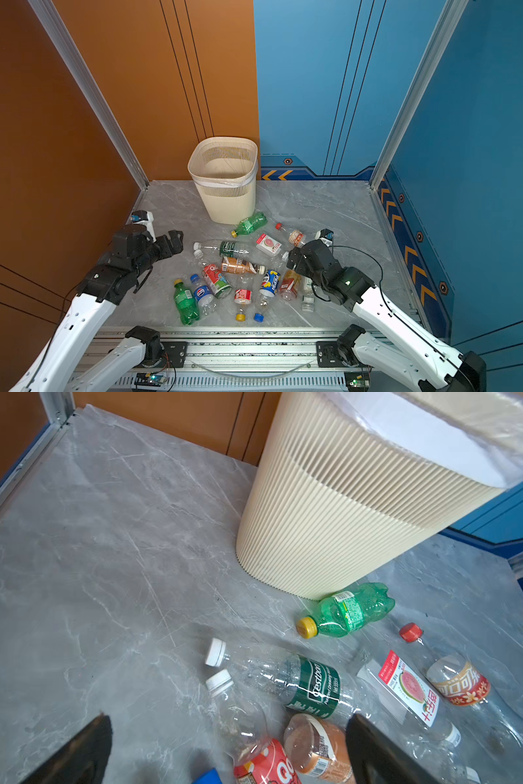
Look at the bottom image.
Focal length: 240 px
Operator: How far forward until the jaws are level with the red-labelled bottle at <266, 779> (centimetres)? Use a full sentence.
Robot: The red-labelled bottle at <266, 779> lies ahead of the gripper tips, along the gripper axis, by 7.7 centimetres.
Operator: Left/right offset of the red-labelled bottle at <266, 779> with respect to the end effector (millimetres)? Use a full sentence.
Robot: The arm's lateral step to align the jaws with the red-labelled bottle at <266, 779> is 39 millimetres to the right.
